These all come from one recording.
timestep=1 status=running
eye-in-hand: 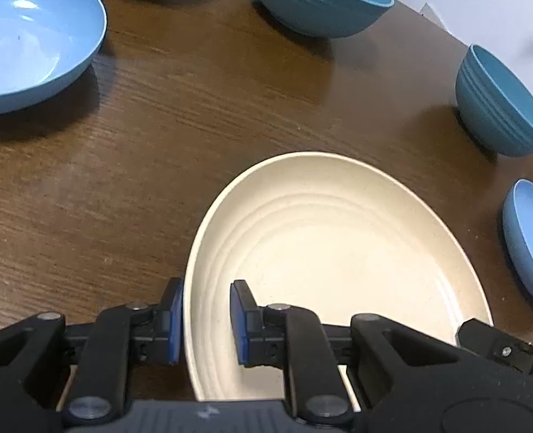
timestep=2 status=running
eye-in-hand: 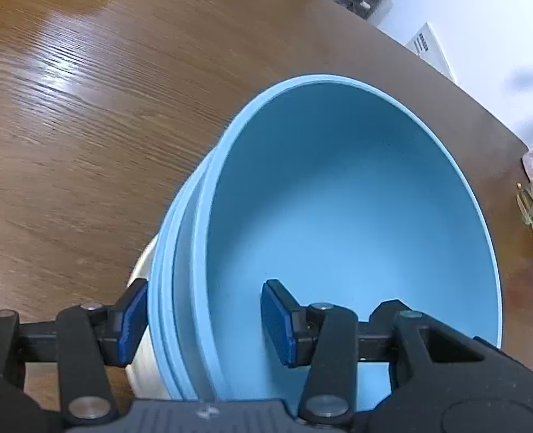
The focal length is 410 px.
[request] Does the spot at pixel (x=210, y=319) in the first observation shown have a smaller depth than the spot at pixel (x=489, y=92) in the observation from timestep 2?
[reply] Yes.
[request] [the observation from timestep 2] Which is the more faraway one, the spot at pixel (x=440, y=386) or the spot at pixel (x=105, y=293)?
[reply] The spot at pixel (x=105, y=293).
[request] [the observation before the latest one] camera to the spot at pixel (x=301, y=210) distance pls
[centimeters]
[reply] Around 22.7 cm.
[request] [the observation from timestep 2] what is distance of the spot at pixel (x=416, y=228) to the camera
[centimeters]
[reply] Around 19.4 cm.
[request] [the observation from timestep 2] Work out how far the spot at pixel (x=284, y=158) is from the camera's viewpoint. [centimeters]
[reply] Around 17.2 cm.
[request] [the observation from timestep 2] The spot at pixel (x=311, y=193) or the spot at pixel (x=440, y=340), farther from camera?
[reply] The spot at pixel (x=311, y=193).
